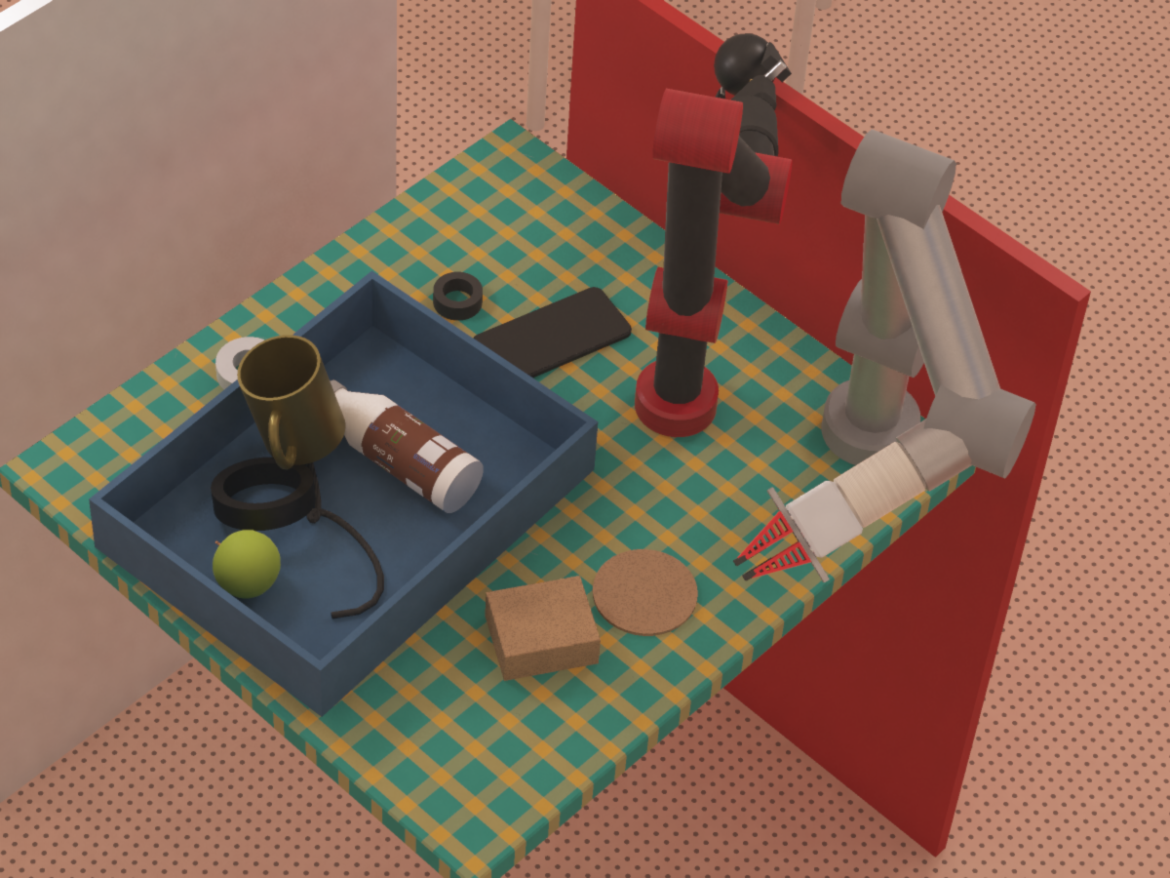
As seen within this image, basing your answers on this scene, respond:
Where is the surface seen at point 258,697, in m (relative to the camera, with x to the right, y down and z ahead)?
(-0.306, 0.242, 2.861)

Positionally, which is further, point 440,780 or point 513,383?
point 513,383

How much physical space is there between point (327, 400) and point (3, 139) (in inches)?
16.92

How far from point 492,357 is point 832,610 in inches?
31.01

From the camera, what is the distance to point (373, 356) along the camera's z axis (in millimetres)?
3133

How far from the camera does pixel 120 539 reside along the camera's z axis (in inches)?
114.68

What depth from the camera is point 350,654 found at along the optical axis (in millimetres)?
2825

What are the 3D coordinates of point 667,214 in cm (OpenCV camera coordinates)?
(7.7, -20.9, 283.2)

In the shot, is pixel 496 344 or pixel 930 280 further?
pixel 496 344

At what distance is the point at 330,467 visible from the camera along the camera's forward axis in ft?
9.962

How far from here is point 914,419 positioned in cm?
307.2

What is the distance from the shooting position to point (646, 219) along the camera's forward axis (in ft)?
10.760

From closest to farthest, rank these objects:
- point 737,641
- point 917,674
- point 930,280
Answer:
point 930,280 → point 737,641 → point 917,674

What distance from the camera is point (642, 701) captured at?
9.442 ft

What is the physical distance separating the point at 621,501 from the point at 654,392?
124mm

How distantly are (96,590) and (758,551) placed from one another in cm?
119.2

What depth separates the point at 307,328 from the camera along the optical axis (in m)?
3.057
